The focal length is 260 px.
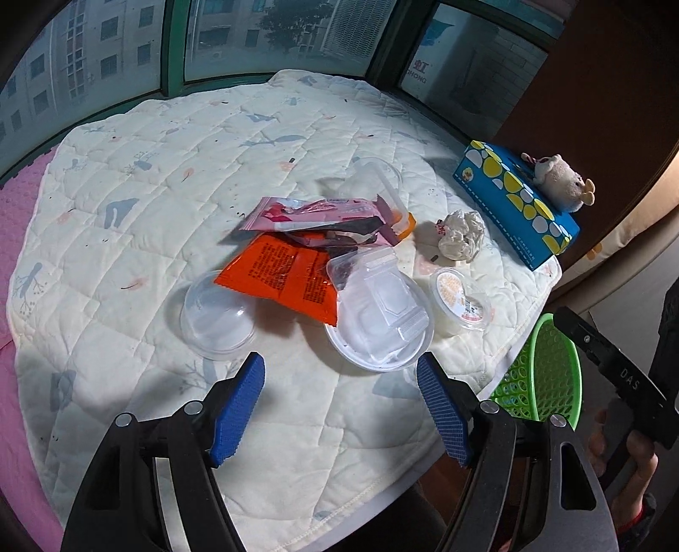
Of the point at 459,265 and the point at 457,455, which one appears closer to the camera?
the point at 457,455

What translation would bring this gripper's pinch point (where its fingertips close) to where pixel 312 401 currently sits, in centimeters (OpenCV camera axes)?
(-1.9, 4.6, 4.6)

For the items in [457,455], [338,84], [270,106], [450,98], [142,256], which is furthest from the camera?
[450,98]

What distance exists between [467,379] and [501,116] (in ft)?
3.519

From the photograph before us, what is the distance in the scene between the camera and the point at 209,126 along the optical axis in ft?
1.043

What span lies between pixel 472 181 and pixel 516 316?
239 mm

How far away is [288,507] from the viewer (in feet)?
0.428

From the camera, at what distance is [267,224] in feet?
0.675

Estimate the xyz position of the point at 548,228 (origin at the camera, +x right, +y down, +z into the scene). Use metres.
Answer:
(0.302, -0.087, 0.278)

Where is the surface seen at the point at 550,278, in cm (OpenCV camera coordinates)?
(37.0, -1.9, 34.8)

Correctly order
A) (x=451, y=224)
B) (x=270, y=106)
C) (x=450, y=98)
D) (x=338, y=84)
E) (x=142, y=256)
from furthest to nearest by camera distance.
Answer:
1. (x=450, y=98)
2. (x=338, y=84)
3. (x=270, y=106)
4. (x=451, y=224)
5. (x=142, y=256)

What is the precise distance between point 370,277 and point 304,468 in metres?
0.150

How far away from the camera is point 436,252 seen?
0.949 ft

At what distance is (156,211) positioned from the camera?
21.9 cm

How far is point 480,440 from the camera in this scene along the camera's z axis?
62 millimetres

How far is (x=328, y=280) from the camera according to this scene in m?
0.193

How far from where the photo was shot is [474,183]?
1.231 feet

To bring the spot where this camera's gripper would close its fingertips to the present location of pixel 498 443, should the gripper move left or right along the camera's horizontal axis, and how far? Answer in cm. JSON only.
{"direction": "right", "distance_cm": 4.6}

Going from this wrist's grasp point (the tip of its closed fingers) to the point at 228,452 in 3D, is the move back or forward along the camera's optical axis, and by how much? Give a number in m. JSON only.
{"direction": "back", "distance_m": 0.064}

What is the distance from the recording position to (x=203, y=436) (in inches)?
2.46

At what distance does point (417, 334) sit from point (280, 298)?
0.367ft

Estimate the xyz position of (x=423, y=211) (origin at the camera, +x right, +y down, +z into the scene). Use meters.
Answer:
(0.112, -0.104, 0.325)

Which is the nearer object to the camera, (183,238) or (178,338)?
(178,338)

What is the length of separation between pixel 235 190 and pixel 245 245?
0.082m

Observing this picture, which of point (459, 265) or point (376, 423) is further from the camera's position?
point (459, 265)

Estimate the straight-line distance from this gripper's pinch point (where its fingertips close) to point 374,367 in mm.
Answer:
67

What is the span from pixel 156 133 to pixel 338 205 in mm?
339
